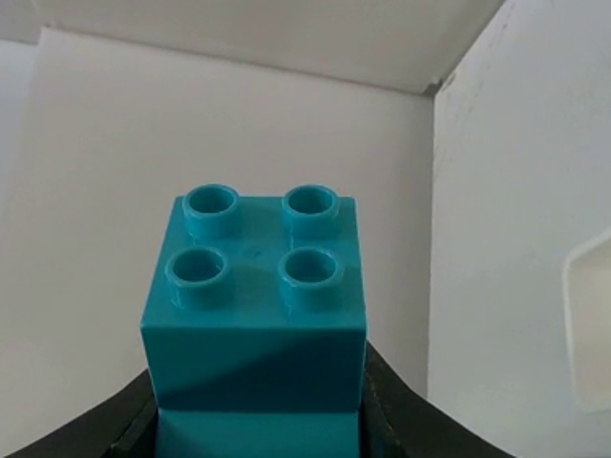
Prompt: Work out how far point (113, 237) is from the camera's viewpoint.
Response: roughly 79.9 centimetres

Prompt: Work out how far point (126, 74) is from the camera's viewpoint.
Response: roughly 86.8 centimetres

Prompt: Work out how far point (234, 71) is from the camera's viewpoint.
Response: roughly 90.2 centimetres

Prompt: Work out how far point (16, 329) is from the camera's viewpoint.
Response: roughly 74.3 centimetres

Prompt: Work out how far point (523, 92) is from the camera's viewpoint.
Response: roughly 61.9 centimetres

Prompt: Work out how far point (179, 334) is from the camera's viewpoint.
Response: roughly 9.0 centimetres

